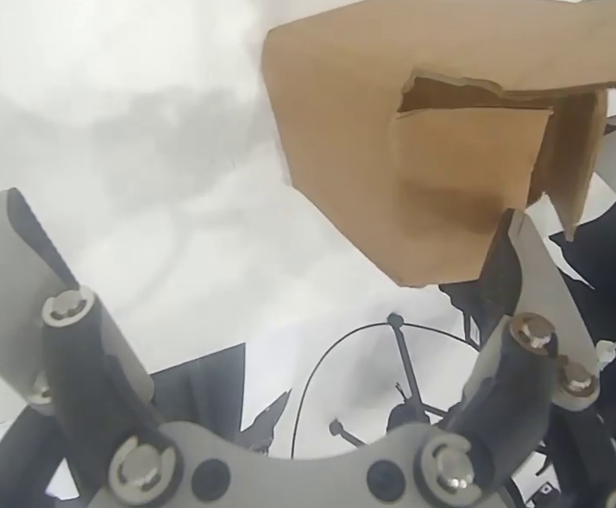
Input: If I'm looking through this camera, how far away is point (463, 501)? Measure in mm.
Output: 59 mm.
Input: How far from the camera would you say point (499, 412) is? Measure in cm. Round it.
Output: 7 cm.
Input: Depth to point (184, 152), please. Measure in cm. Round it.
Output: 17 cm.
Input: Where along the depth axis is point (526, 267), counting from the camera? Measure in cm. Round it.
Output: 10 cm.
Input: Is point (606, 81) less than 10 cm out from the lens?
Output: Yes.
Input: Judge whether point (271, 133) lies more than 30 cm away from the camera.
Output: No.
